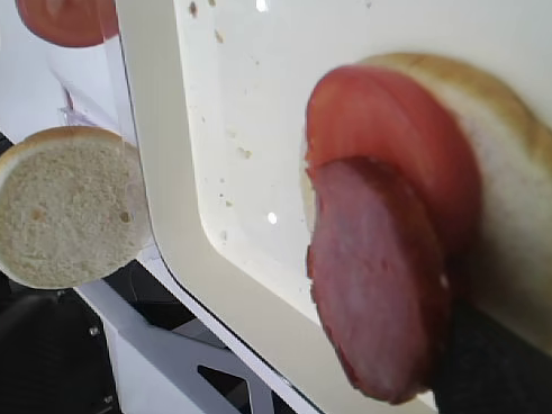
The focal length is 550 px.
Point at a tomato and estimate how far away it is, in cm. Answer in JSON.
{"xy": [370, 111], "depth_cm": 13.5}
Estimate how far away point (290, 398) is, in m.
0.27
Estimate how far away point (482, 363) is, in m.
0.10
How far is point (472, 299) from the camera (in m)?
0.14
